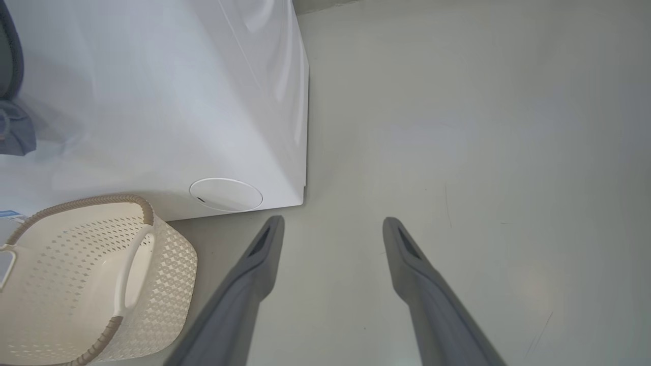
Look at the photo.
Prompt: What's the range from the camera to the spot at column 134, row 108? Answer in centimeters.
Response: Roughly 23.2 cm.

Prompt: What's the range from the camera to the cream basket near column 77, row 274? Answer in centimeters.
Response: Roughly 43.2 cm.

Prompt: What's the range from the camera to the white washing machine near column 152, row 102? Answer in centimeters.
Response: Roughly 22.8 cm.

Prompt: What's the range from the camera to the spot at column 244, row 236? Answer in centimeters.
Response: Roughly 41.6 cm.

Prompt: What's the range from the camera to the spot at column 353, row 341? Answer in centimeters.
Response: Roughly 29.6 cm.

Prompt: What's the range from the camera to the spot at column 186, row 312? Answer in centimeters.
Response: Roughly 36.2 cm.

